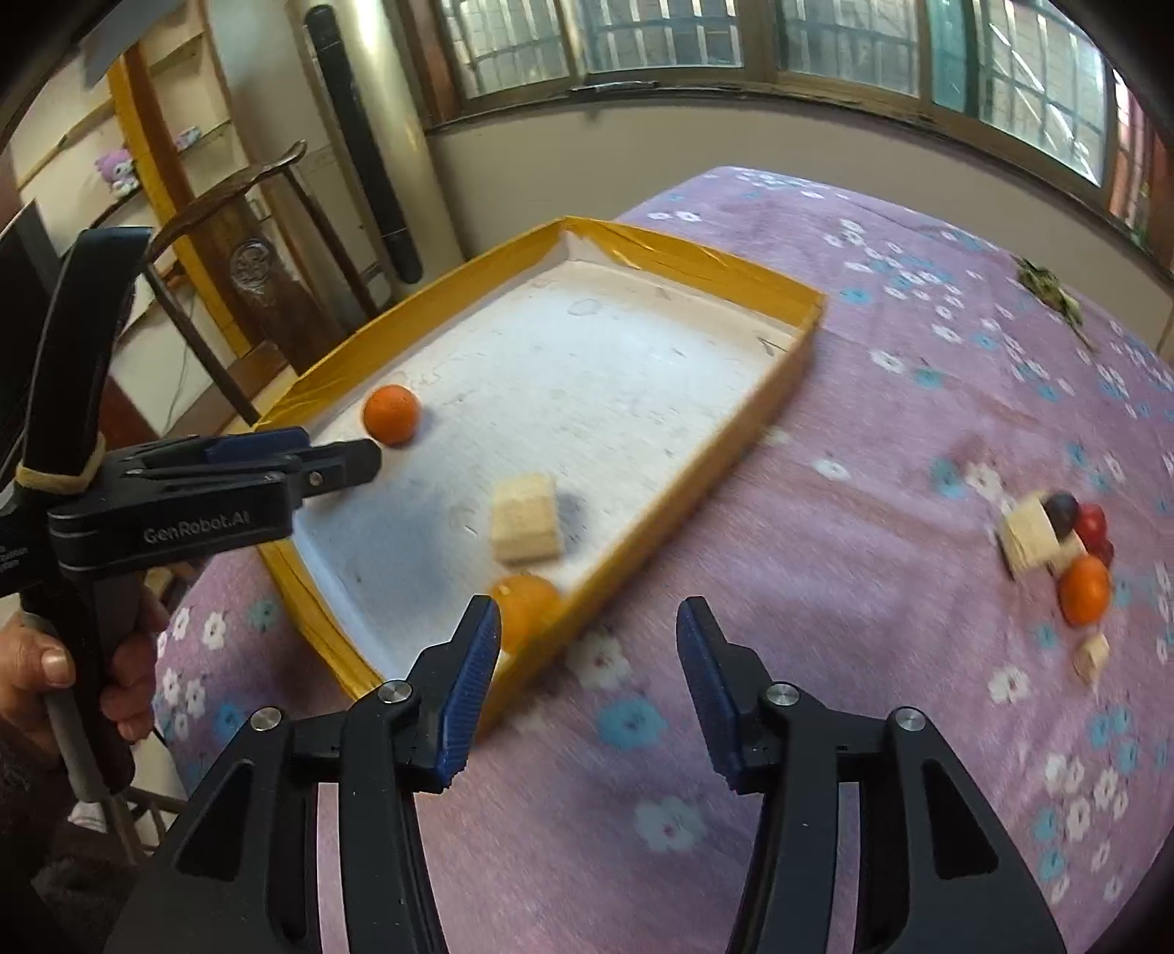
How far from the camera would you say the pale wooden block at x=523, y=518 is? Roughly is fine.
The distance from the camera to the pale wooden block at x=523, y=518 comes out to 7 inches.
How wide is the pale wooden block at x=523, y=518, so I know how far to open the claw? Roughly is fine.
The real width of the pale wooden block at x=523, y=518 is roughly 1 inch.
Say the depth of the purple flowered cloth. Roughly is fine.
The photo places the purple flowered cloth at a depth of 7 inches.
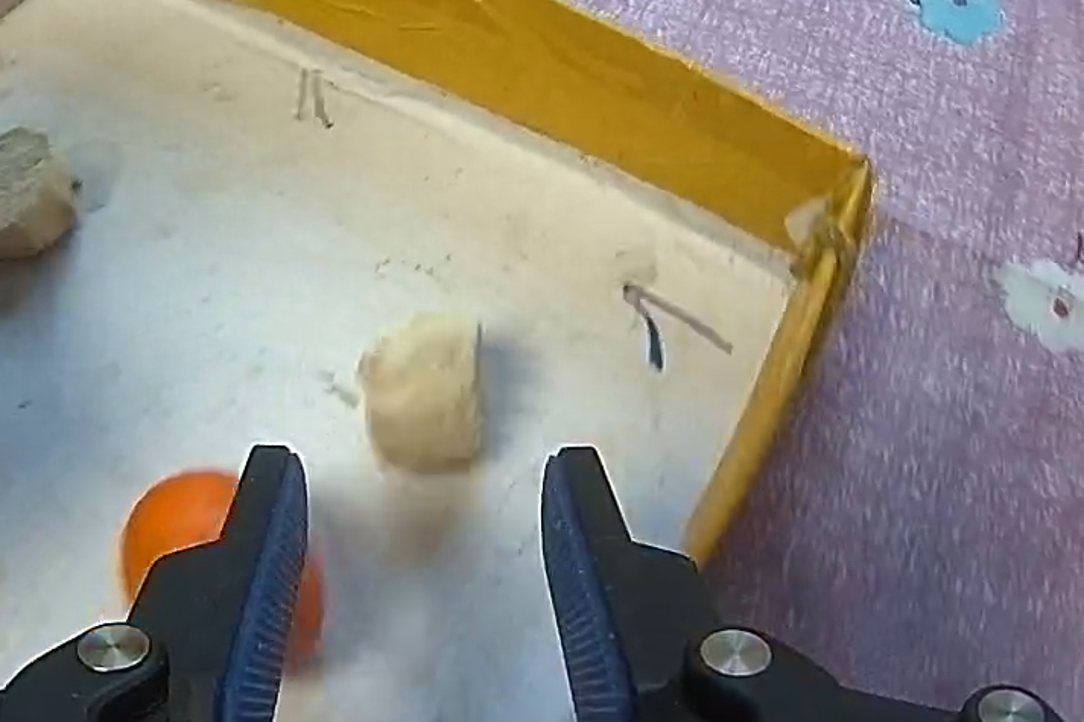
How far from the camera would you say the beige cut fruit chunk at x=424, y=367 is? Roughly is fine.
The distance from the camera to the beige cut fruit chunk at x=424, y=367 comes out to 6 inches.
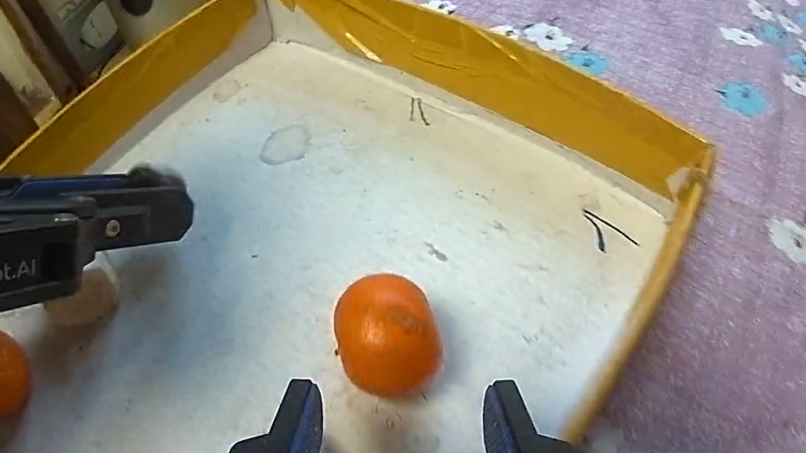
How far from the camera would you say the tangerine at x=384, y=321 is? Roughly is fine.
The distance from the camera to the tangerine at x=384, y=321 comes out to 5 inches.
